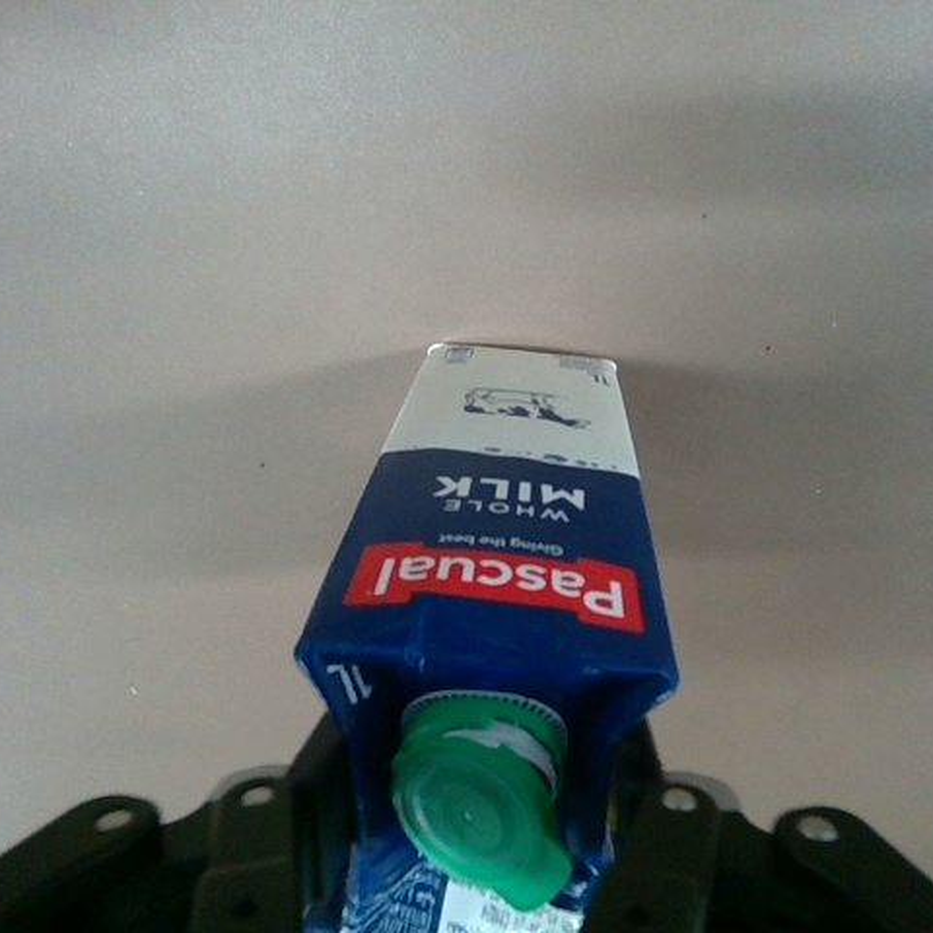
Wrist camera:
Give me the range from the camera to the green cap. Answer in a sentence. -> The depth of the green cap is 12.7 cm.
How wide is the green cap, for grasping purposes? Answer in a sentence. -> The width across the green cap works out to 2.8 cm.
